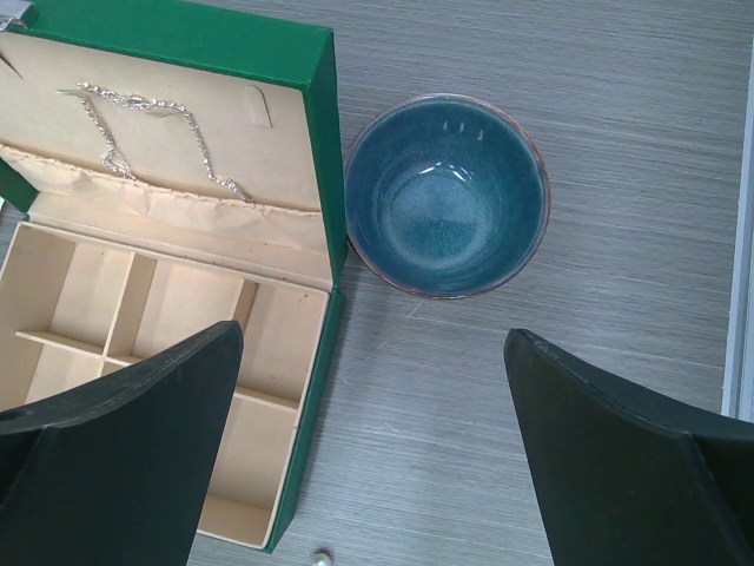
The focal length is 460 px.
> To push the green jewelry box near column 121, row 265 off the nearer of the photo's left and right edges, which side of it do I poke, left or right?
right
> Which vertical rule-of-thirds line is the green jewelry box near column 121, row 265 farther from: right or left?
right
